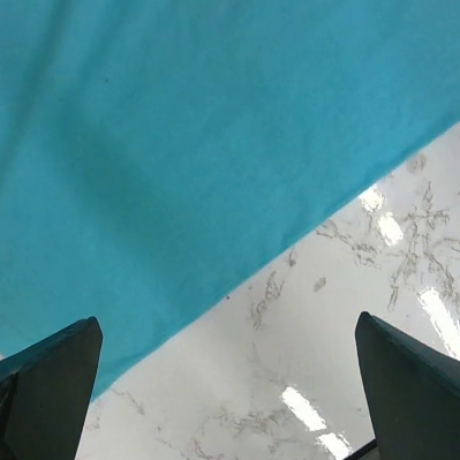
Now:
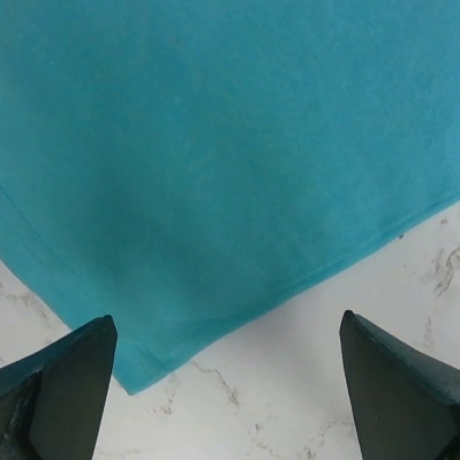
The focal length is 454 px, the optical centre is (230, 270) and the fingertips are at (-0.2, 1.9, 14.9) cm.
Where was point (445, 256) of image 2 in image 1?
[255, 306]
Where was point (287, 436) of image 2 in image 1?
[180, 432]
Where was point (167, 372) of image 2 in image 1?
[95, 397]
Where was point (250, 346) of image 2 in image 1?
[148, 373]
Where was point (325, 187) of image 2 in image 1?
[180, 273]
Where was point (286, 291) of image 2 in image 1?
[166, 335]
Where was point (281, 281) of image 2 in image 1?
[162, 330]
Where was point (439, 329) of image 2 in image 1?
[261, 349]
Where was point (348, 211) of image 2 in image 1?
[195, 285]
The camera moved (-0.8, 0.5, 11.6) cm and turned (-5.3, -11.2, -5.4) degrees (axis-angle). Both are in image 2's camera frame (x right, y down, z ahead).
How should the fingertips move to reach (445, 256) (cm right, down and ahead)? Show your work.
Match in image 1: (255, 306)
Lens distortion: small
Without the rotation = (255, 306) rotated by (5.3, 11.2, 5.4) degrees = (344, 271)
Shift in x = 344 - 445 = -101 px
Pixels from centre = 344 - 230 = 114 px
Depth = (focal length * move right - pixels from centre * move ahead) / shift = (454 * (-0.8) - 114 * 11.6) / (-101) = (-363.2 - 1322.4) / (-101) = -1685.6 / (-101) = 16.7 cm
Right of the camera = (x - centre x) * depth / focal length = (445 - 230) * 16.7 / 454 = 7.9 cm
Down from the camera = (y - centre y) * depth / focal length = (256 - 270) * 16.7 / 454 = -0.5 cm
Offset = (right, down, depth) - fingertips = (7.9, -0.5, 16.7) - (-0.2, 1.9, 14.9) = (8.1, -2.4, 1.8) cm
If I closed now, would that point be between the fingertips? no
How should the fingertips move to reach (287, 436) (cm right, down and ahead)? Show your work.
Match in image 1: (180, 432)
Lens distortion: small
Without the rotation = (180, 432) rotated by (5.3, 11.2, 5.4) degrees = (257, 384)
Shift in y = 384 - 436 = -52 px
Pixels from centre = 384 - 270 = 114 px
Depth = (focal length * move down - pixels from centre * move ahead) / shift = (454 * 0.5 - 114 * 11.6) / (-52) = (227 - 1322.4) / (-52) = -1095.4 / (-52) = 21.1 cm
Right of the camera = (x - centre x) * depth / focal length = (287 - 230) * 21.1 / 454 = 2.6 cm
Down from the camera = (y - centre y) * depth / focal length = (436 - 270) * 21.1 / 454 = 7.7 cm
Offset = (right, down, depth) - fingertips = (2.6, 7.7, 21.1) - (-0.2, 1.9, 14.9) = (2.8, 5.8, 6.2) cm
If I closed now, would that point be between the fingertips? no
